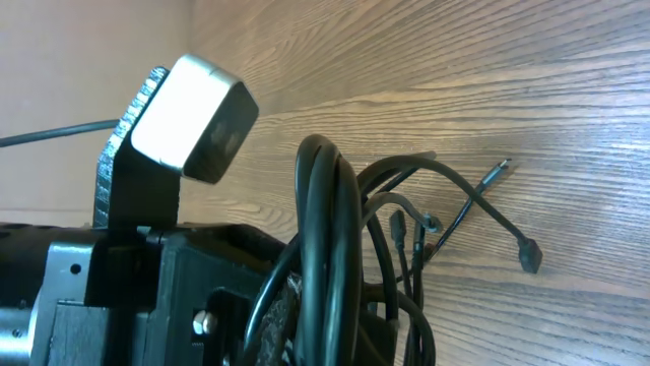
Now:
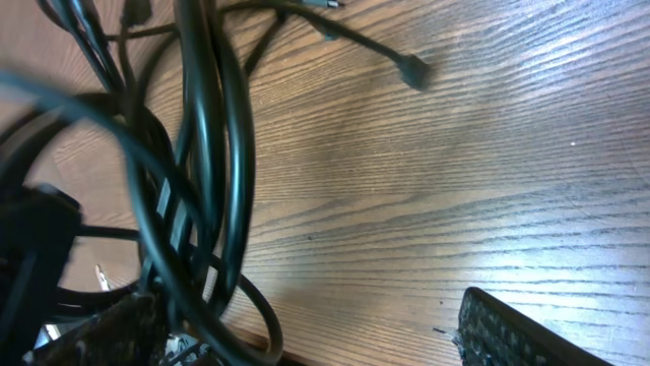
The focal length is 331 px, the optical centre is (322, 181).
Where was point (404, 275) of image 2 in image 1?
[500, 339]
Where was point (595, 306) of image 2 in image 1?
out of view
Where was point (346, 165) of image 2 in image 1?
[476, 222]
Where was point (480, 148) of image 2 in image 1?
[624, 247]
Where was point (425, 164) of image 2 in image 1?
[559, 244]
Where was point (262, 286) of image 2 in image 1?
hidden
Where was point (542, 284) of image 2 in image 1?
out of view
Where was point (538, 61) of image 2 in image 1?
out of view
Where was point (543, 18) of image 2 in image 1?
out of view
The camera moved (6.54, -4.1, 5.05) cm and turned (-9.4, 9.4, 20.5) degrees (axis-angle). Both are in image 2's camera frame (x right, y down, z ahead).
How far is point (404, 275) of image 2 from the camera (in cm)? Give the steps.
Match in image 1: (500, 339)
Lens distortion: small
Without the rotation = (500, 339) rotated by (9.4, -9.4, -20.5) degrees = (459, 215)
Disparity in y = 215 - 275 = -60 px
Pixels from centre = 215 - 181 = 34 px
Depth = (focal length * move down - pixels from centre * move ahead) / disparity = (331 * (-4.1) - 34 * 5.05) / (-60) = (-1357.1 - 171.7) / (-60) = -1528.8 / (-60) = 25.5 cm
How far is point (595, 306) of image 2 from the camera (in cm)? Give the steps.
Match in image 1: out of view, so can't triangulate
Depth ~ 18.5 cm
